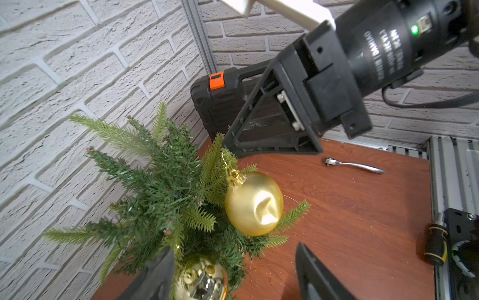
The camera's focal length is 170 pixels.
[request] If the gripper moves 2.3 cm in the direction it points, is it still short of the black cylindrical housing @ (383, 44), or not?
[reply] yes
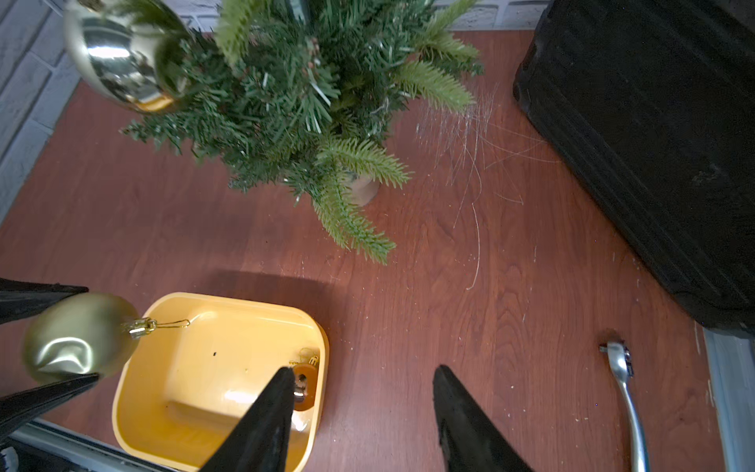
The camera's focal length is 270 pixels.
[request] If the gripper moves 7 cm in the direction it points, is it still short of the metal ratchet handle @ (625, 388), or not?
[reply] yes
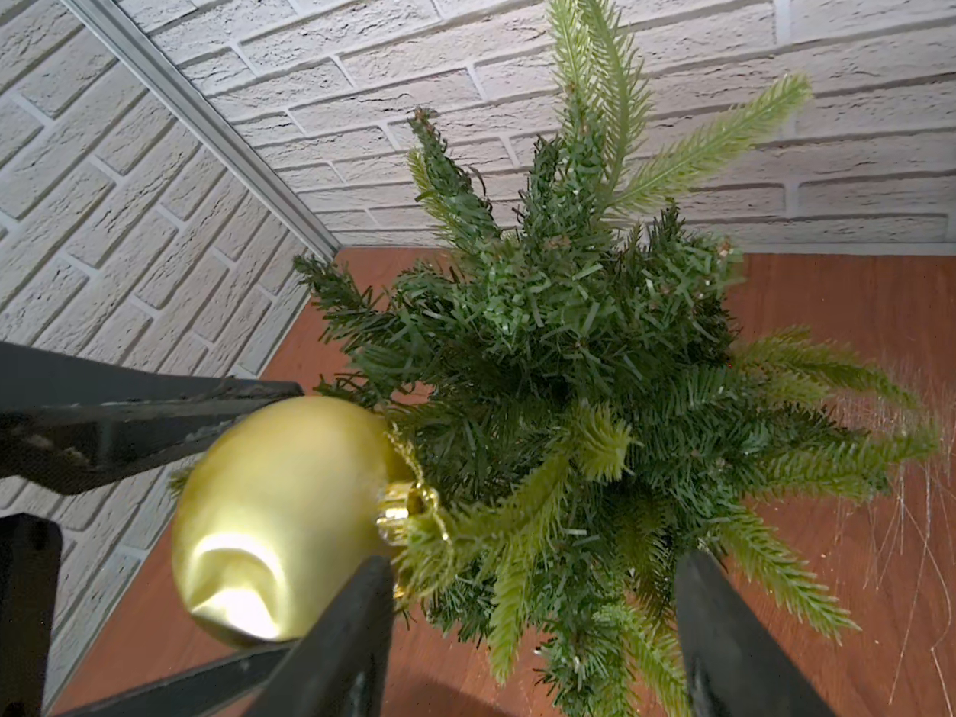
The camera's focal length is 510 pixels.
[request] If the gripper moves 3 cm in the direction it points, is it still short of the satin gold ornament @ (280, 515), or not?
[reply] no
